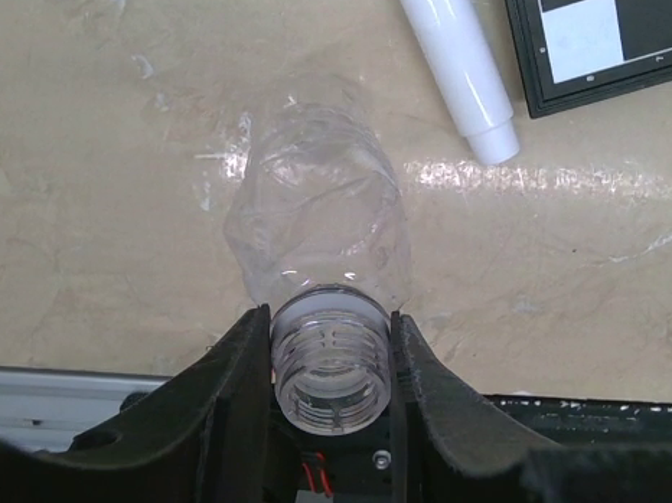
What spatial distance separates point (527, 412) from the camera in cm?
38.4

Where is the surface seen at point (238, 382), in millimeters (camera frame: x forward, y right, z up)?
(95, -16, -22)

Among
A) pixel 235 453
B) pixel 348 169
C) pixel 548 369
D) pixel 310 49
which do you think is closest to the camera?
pixel 235 453

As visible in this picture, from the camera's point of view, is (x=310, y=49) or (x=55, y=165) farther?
(x=55, y=165)

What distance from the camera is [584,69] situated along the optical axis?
0.279m

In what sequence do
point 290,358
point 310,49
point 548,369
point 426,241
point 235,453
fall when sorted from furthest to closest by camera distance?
point 548,369 → point 426,241 → point 310,49 → point 290,358 → point 235,453

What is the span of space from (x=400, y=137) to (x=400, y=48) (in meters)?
0.050

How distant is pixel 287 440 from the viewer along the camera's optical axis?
1.265 feet

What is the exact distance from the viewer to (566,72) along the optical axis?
281mm

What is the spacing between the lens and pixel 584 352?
14.41 inches

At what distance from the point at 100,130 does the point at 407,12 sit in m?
0.194

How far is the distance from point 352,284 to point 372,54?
19.5 centimetres

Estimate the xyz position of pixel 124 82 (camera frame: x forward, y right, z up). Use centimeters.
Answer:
(32.6, -12.3, 9.8)

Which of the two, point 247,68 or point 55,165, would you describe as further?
point 55,165

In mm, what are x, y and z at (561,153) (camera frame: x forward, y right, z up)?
(317, 131, 57)

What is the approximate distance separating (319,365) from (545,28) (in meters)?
0.229

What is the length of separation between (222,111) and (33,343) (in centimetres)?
22.1

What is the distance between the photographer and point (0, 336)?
405 millimetres

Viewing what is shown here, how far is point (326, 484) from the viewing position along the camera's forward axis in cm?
42.1

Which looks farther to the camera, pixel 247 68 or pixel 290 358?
pixel 247 68

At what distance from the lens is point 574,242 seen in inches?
13.28

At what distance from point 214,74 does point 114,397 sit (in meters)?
0.240

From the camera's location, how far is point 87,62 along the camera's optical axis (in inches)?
12.76
